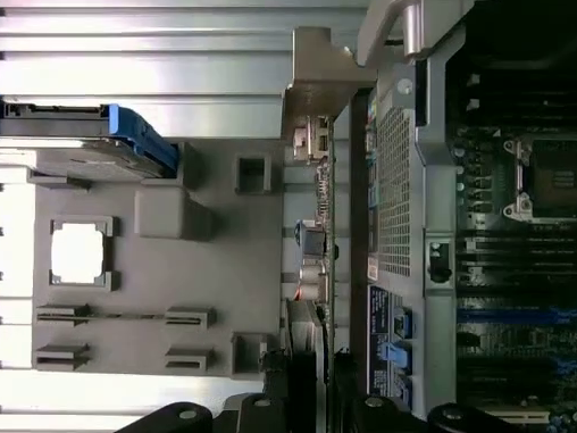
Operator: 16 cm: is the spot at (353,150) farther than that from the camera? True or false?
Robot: True.
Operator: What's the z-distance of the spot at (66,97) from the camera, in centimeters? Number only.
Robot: 40.6
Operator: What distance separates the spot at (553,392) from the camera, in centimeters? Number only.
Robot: 36.8
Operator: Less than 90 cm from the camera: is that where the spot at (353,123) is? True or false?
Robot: True.
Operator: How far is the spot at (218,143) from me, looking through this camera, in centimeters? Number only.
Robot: 39.6
